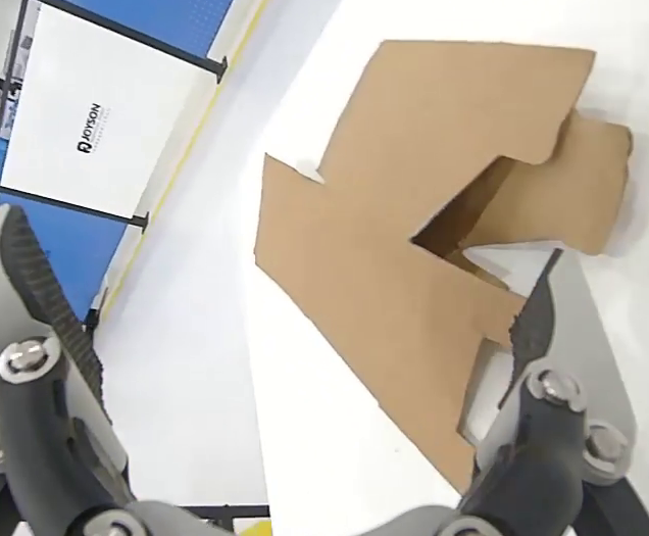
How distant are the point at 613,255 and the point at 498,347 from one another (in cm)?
5.1

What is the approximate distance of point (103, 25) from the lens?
2.38 meters

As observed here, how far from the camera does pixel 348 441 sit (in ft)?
0.79

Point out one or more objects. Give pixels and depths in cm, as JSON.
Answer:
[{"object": "carton", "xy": [428, 138], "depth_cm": 22.1}]

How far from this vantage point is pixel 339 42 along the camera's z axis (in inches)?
12.50

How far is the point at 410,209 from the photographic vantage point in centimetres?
22.4

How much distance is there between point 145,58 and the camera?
257.3 centimetres

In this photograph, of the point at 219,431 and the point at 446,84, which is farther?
the point at 219,431

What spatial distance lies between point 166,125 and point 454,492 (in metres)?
3.05

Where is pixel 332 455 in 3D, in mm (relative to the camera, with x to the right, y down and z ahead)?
(4, 92, 247)

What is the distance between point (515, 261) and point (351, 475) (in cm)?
12.4

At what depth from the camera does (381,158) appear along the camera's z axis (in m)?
0.25

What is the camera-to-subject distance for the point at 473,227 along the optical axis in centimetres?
20.1

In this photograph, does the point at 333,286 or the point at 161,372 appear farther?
the point at 161,372

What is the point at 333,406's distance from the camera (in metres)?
0.26

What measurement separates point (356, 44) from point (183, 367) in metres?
2.04

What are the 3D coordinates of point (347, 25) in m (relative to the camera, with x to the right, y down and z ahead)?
(0.016, -0.160, 0.313)

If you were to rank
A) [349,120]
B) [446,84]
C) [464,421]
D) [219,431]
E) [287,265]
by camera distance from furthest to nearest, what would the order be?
[219,431] → [287,265] → [349,120] → [446,84] → [464,421]
